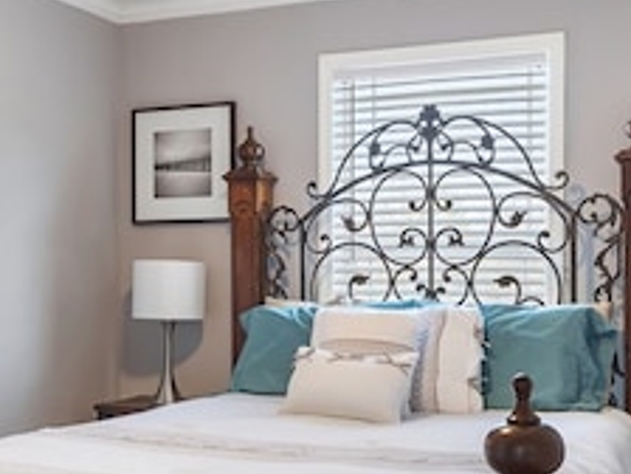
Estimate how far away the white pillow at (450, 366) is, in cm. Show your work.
Endpoints: (454, 306), (452, 414)
Actual size ≈ 38.9 cm
Size in pixels = √((454 - 452)² + (414 - 306)²) = 108 px
Focal length ≈ 990 px
Distance from the camera = focal length · actual size / size in pixels = 990 · 38.9 / 108 = 356.6 cm
